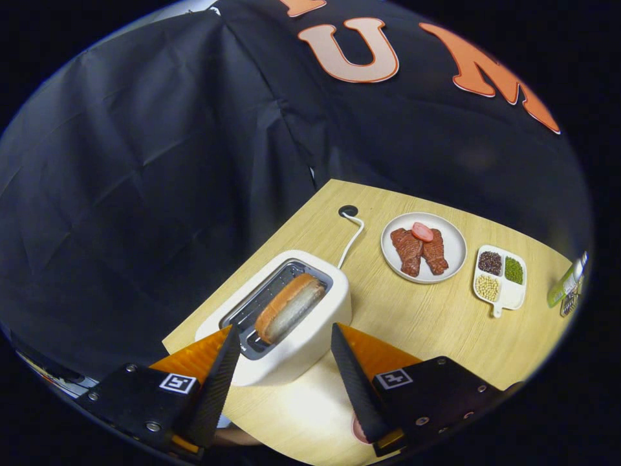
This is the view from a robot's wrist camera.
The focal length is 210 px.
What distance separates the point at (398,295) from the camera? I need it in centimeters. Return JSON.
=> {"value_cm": 38}
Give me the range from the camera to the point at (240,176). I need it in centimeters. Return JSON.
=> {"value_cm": 84}
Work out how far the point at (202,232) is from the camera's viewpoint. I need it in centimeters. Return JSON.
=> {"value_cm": 77}
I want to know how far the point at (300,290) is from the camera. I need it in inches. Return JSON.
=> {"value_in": 7}
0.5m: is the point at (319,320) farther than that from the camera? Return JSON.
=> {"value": false}
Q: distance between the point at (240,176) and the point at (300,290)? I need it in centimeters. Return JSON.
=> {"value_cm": 79}
